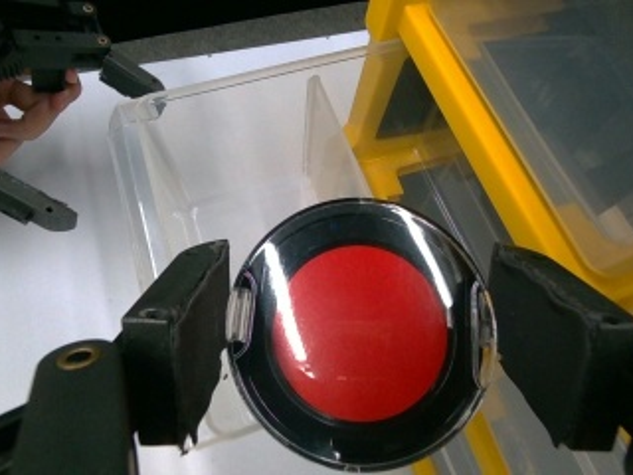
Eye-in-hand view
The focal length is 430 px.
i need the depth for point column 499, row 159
13.3cm.

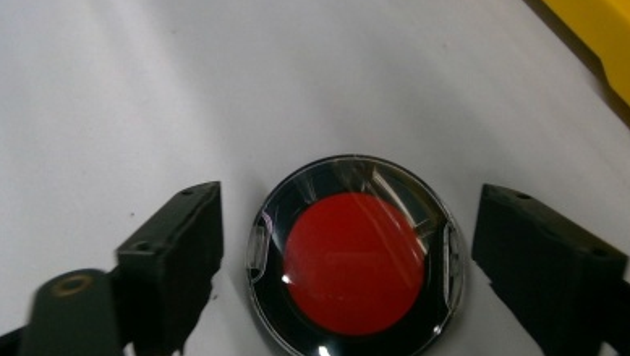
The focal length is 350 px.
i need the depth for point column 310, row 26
13.8cm.

